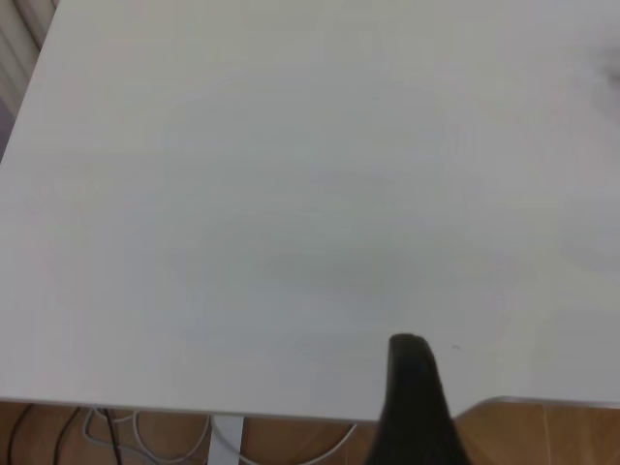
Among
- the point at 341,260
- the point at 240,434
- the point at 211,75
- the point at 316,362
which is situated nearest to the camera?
the point at 316,362

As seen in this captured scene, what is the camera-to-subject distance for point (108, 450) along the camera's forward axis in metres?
1.111

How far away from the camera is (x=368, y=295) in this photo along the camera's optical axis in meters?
0.495

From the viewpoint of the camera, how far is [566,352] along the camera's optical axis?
0.472 meters

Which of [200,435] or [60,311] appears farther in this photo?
[200,435]

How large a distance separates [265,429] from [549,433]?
534mm

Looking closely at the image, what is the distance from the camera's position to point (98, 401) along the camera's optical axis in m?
0.455

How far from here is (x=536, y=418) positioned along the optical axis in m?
1.141

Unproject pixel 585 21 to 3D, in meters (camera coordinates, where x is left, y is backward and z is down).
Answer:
(-0.283, -0.631, -0.230)

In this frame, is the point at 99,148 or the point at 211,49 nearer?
the point at 99,148

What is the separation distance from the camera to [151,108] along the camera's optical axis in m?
0.585

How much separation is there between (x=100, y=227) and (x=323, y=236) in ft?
0.645

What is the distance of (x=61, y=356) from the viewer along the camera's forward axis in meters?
0.473

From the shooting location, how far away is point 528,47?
61.6 cm

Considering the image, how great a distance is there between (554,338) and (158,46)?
0.474 metres

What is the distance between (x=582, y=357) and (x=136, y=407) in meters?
0.348

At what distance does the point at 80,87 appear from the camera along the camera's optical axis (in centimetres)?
59.8

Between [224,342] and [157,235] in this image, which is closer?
[224,342]

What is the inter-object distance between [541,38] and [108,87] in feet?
1.457

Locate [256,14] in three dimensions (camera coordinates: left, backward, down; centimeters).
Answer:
(6.5, -64.0, -24.2)

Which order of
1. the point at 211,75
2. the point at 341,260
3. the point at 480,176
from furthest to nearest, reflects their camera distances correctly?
the point at 211,75 → the point at 480,176 → the point at 341,260

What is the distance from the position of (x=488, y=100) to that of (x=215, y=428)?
2.605 feet

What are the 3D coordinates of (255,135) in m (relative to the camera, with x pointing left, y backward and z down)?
(0.059, -0.570, -0.101)
